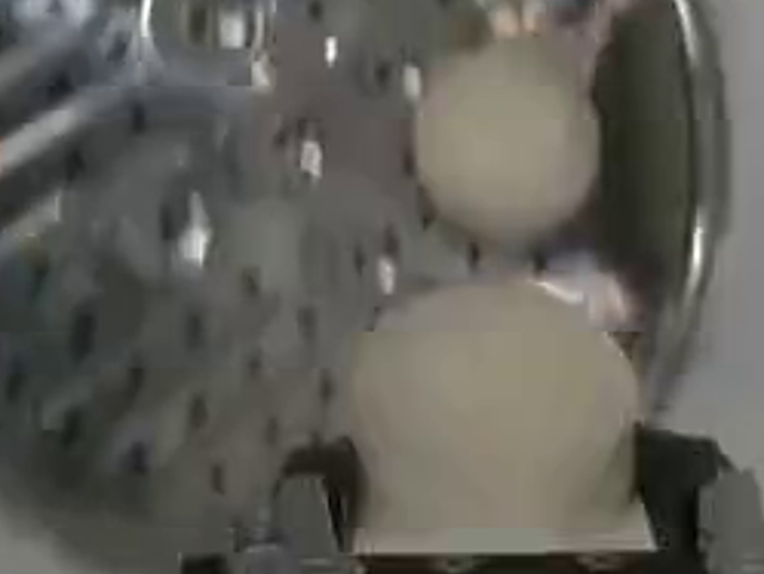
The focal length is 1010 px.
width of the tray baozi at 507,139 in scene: 6.8 cm
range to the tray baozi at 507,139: 36.2 cm
